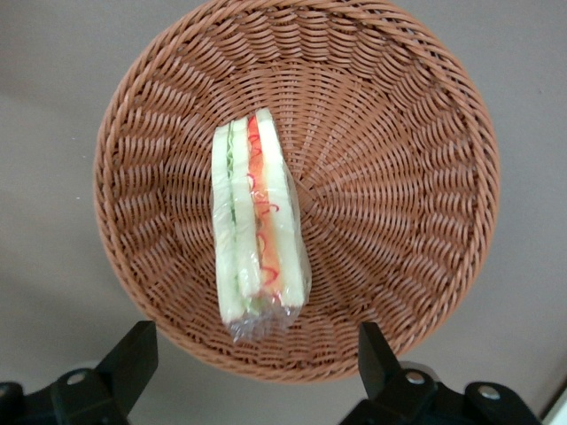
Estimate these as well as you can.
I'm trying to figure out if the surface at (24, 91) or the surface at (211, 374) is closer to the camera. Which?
The surface at (24, 91), it seems.
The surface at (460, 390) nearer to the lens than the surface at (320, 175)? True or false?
False
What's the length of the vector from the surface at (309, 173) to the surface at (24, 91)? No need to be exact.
Roughly 25 cm.
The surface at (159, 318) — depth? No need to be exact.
27 cm, roughly.
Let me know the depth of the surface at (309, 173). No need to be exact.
It's 28 cm away.
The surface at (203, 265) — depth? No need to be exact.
Roughly 31 cm.
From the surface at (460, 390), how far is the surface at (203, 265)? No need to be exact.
About 28 cm, straight-line.
